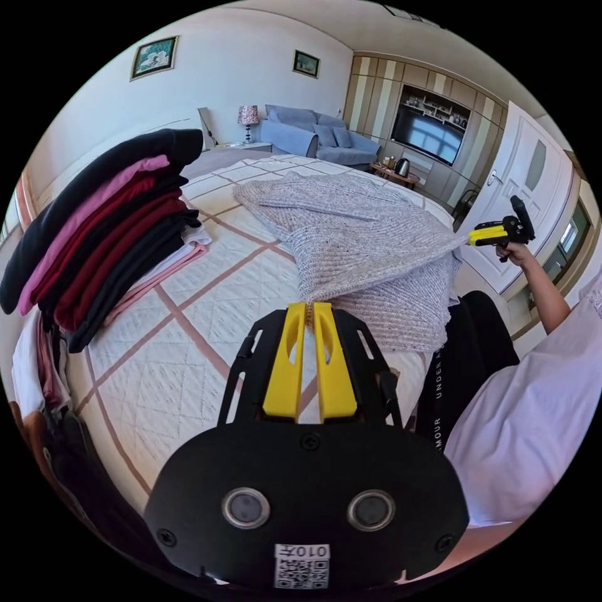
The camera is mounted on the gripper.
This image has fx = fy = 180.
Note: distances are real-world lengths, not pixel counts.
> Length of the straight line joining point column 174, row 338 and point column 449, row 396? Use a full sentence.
Point column 449, row 396 lies at a distance from point column 174, row 338 of about 51.5cm.
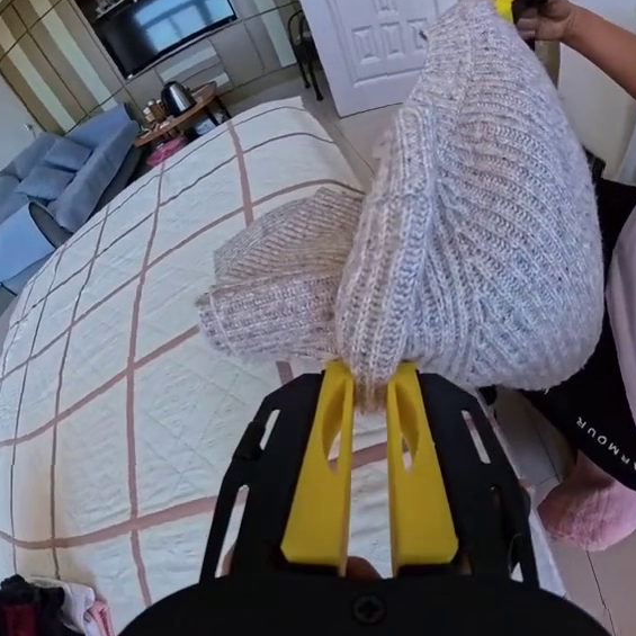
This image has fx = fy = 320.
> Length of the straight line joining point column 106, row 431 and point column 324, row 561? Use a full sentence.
Point column 324, row 561 lies at a distance from point column 106, row 431 of about 39.6cm.
